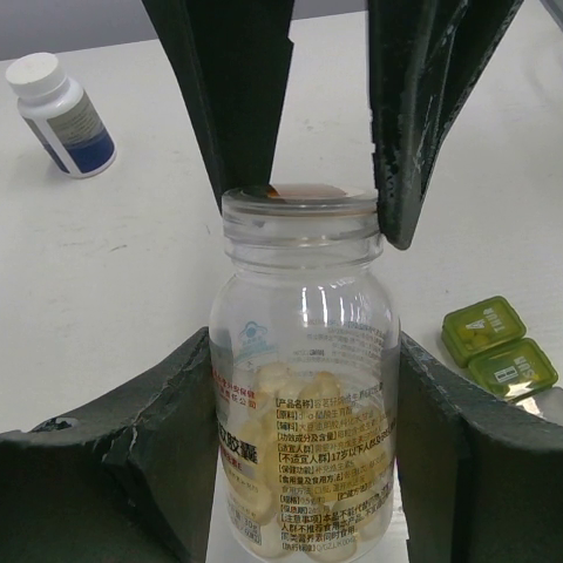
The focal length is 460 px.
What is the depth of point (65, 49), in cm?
54.3
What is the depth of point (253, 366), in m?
0.106
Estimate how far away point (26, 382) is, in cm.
29.1
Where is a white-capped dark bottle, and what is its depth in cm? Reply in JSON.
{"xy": [60, 114], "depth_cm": 34.0}
